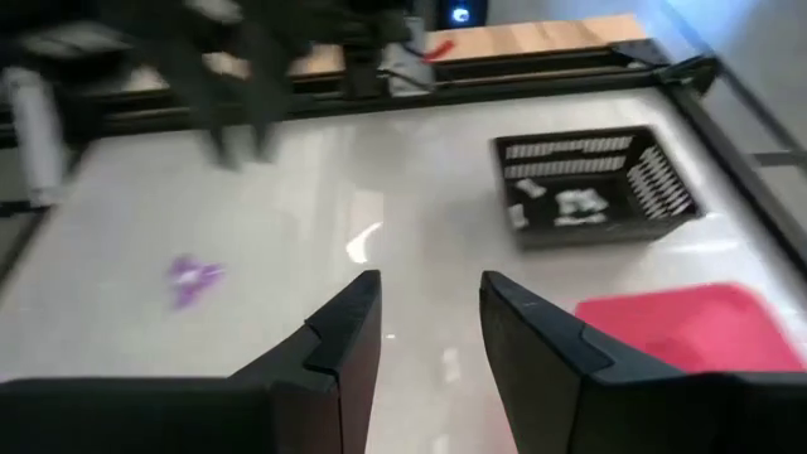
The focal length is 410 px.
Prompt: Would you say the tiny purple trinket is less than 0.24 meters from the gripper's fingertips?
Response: no

